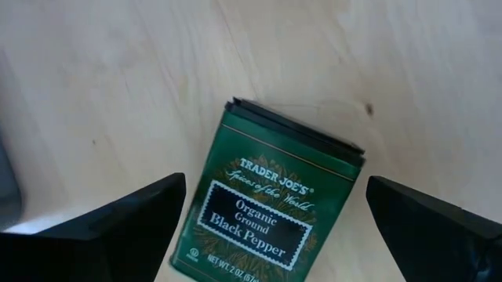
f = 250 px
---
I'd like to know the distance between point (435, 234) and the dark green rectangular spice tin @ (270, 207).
2.0 inches
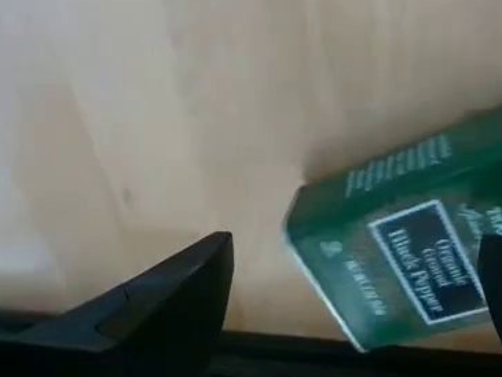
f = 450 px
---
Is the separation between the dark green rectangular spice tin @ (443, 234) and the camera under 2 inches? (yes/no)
No
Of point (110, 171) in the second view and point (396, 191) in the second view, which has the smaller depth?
Point (396, 191) in the second view
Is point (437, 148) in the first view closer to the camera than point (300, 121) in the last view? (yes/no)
Yes
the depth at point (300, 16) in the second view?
5.2 inches
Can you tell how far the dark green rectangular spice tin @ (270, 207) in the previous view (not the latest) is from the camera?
3.8 inches
